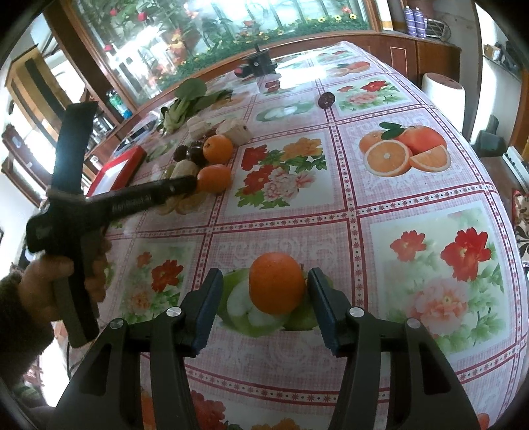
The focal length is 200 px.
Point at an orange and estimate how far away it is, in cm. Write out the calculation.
Position in the image: (278, 287)
Edges: (249, 283), (305, 283)
Span in pixels = 305 − 249 = 56 px
Physical span ≈ 3.1 cm
Distance = focal length × physical span ÷ span in pixels = 200 × 3.1 ÷ 56 = 11.1 cm
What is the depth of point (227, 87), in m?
0.436
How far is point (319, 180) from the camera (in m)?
0.165
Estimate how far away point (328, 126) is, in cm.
20.0
